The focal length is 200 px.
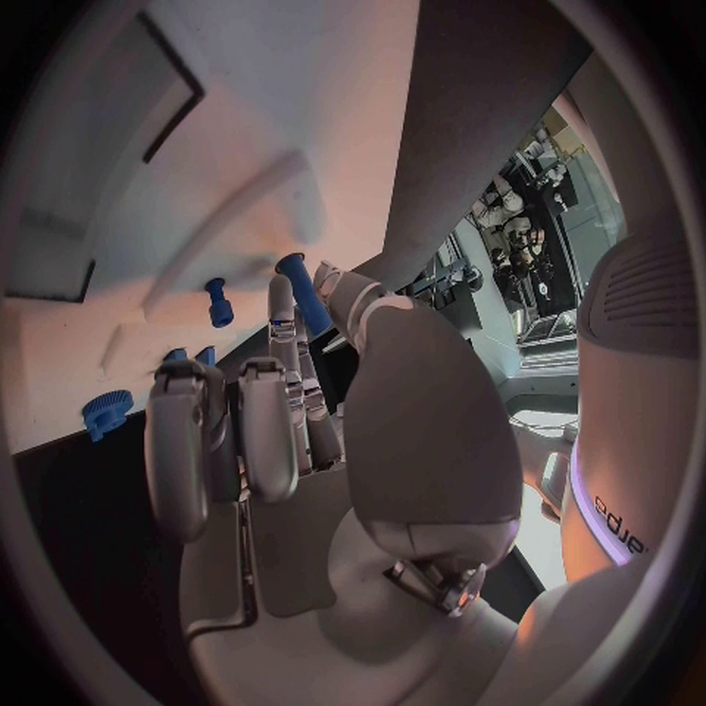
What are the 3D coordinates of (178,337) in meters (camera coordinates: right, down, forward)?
(-0.126, -0.009, 0.115)

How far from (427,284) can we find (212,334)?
4.480 feet

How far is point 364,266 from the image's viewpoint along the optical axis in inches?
10.28

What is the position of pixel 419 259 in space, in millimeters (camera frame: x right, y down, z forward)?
(150, -154, 377)

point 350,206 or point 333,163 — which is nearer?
point 333,163

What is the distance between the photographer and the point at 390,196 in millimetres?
126

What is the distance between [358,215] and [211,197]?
0.326 ft

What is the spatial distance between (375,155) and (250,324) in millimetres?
169

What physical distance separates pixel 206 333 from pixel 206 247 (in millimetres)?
91

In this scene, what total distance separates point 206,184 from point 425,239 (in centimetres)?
30.1

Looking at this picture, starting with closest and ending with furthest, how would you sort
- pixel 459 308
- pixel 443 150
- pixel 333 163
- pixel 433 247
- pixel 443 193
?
pixel 333 163 → pixel 443 150 → pixel 443 193 → pixel 433 247 → pixel 459 308

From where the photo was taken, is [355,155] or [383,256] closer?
[355,155]

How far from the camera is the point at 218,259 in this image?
0.082m

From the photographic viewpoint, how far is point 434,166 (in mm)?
120

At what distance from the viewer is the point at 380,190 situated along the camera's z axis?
11.5 cm

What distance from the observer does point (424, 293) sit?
1352 millimetres

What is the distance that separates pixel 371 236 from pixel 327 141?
0.371ft

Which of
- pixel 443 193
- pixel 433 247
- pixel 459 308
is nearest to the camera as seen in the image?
pixel 443 193

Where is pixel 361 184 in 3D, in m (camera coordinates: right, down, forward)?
(0.008, -0.080, 0.101)

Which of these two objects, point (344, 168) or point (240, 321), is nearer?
point (344, 168)

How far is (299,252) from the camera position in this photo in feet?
0.407

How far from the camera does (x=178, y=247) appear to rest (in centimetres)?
6.4

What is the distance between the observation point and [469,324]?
1327mm
